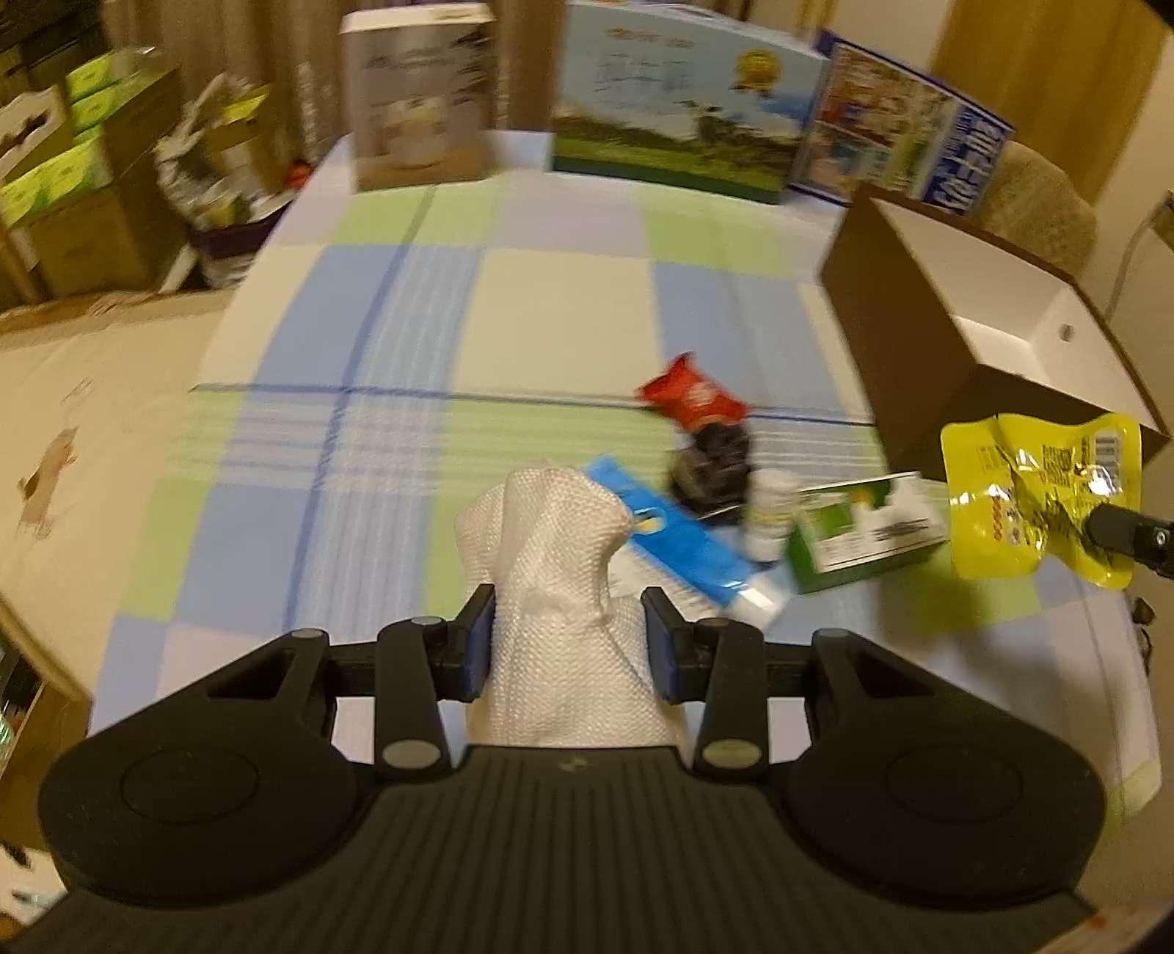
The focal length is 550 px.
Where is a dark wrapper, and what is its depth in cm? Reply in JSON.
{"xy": [712, 470], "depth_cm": 29.8}
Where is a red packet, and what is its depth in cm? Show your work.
Pixel: (694, 397)
Edge pixels: (674, 422), (713, 380)
Span in pixels = √((713 - 674)² + (422 - 380)²) = 57 px
True span ≈ 3.8 cm
Distance from the camera = focal length · true span / span in pixels = 550 · 3.8 / 57 = 36.7 cm
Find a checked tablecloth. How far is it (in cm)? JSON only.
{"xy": [412, 309], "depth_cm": 38.9}
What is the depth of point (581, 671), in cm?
11.6
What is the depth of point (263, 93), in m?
0.741
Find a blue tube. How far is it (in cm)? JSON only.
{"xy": [683, 544], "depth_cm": 29.2}
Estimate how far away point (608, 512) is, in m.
0.146
